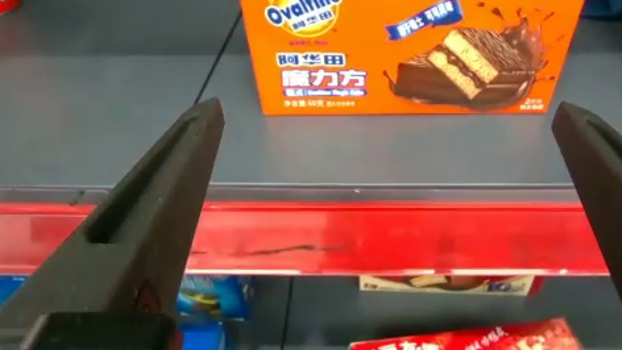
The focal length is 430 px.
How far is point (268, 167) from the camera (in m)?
0.25
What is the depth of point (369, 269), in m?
0.24
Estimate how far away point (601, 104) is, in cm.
28.7
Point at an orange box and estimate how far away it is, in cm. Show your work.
Position in the image: (410, 20)
Endpoints: (244, 20), (578, 18)
Span in pixels = √((578 - 244)² + (20 - 18)²) = 334 px
Physical span ≈ 18.4 cm
Distance from the camera = focal length × physical span / span in pixels = 430 × 18.4 / 334 = 23.7 cm
